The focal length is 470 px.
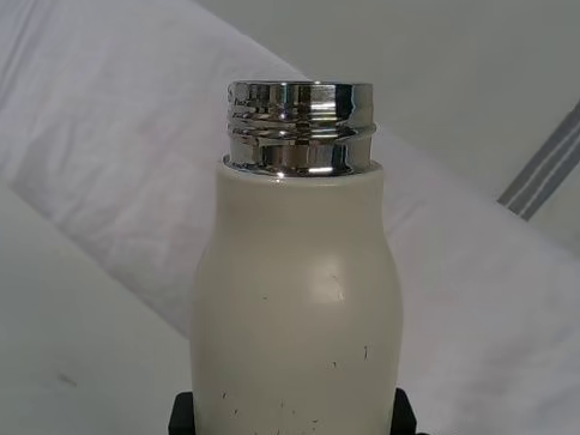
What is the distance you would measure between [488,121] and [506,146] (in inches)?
1.78

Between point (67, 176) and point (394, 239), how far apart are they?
43.3cm

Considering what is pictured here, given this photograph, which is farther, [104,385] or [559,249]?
[559,249]

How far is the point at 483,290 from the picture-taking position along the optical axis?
0.490 meters

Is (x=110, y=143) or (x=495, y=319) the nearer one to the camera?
(x=495, y=319)

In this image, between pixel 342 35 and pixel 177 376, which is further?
pixel 342 35

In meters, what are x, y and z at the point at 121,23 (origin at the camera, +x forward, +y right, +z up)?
(0.595, -0.210, 0.241)

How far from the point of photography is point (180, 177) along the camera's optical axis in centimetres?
57.9

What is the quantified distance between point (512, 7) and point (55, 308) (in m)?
0.708

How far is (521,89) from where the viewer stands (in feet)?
2.281

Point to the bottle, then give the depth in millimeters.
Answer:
[295,342], 118 millimeters

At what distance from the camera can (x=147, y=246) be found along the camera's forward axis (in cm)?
59.6

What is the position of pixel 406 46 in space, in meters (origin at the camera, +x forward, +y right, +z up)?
(0.742, 0.177, 0.259)

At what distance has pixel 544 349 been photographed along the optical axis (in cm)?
47.7

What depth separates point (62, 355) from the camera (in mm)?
386

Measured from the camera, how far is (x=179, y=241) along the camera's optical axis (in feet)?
1.912

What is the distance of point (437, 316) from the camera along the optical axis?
502mm

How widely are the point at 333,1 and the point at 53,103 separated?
45.0 centimetres
